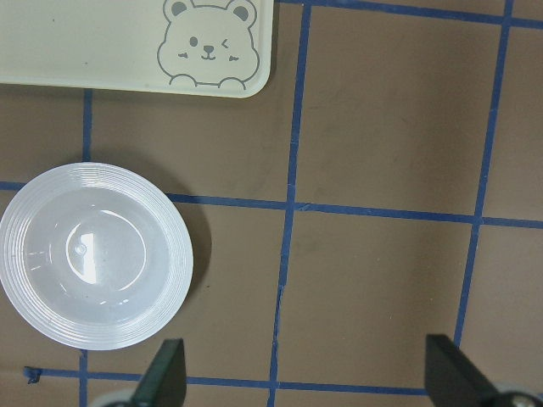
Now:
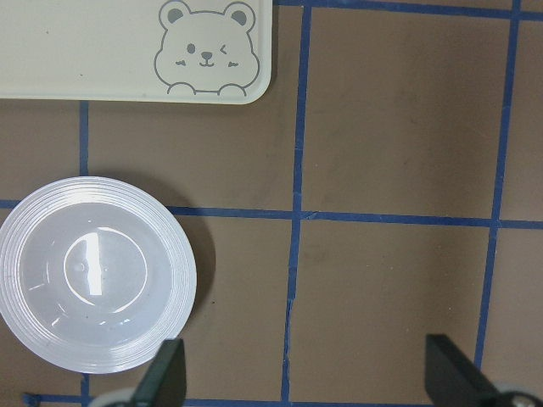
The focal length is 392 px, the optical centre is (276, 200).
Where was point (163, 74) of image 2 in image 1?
[165, 65]
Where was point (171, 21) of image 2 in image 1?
[175, 14]
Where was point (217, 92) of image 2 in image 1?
[218, 85]
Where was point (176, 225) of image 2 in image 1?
[175, 212]
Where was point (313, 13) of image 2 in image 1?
[313, 11]
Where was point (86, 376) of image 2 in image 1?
[85, 353]
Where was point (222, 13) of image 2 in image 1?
[225, 8]
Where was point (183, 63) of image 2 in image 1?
[186, 55]
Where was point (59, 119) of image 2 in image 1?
[64, 105]
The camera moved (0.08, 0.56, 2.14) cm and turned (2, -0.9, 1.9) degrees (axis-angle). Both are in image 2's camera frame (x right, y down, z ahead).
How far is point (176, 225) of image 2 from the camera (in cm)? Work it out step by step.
In image 1: (175, 212)
Lens distortion: small
With the camera's turn undone = (175, 212) rotated by (-2, 0.9, -1.9) degrees = (182, 229)
Disparity in x = 182 - 176 = 6 px, too small to triangulate
Estimated depth: about 43.0 cm
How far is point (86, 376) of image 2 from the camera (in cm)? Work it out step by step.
In image 1: (85, 353)
Lens distortion: small
With the camera's turn undone = (85, 353) rotated by (-2, 0.9, -1.9) degrees = (95, 374)
Disparity in x = 95 - 86 = 9 px, too small to triangulate
Estimated depth: about 47.9 cm
